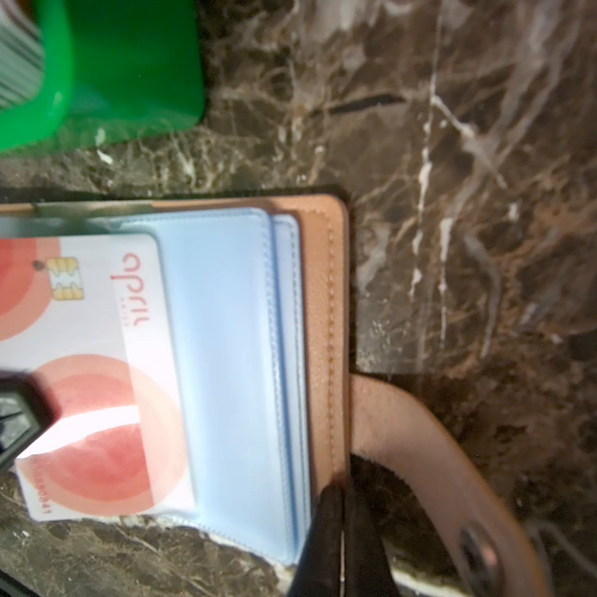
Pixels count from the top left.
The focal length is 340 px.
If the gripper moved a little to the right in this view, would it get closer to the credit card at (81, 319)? no
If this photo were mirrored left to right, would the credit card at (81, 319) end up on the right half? yes
